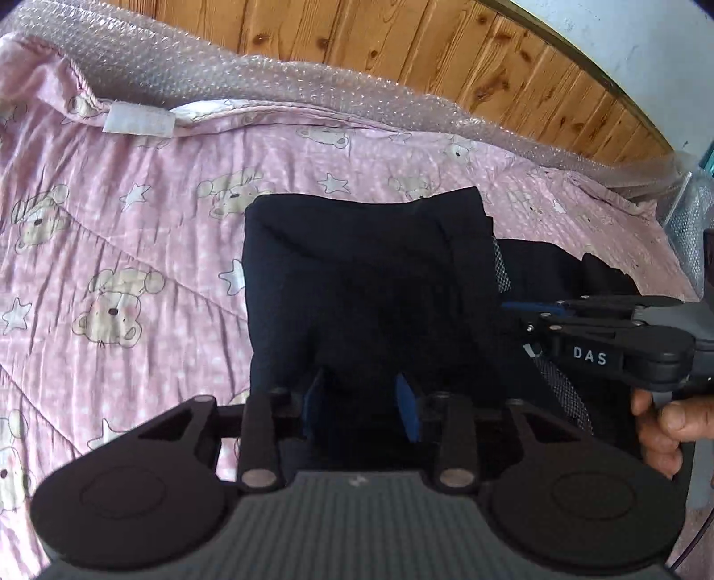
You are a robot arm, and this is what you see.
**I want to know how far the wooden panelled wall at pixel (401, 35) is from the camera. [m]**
Approximately 0.284 metres.

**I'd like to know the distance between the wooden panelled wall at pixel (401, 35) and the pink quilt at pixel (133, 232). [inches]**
roughly 13.4 inches

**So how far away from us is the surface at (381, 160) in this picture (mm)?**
Maybe 316 millimetres.

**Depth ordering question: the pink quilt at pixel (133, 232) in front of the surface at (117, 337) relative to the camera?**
No

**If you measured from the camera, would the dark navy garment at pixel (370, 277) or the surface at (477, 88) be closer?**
The closer one is the dark navy garment at pixel (370, 277).

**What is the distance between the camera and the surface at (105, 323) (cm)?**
Somewhere near 14.9 centimetres.

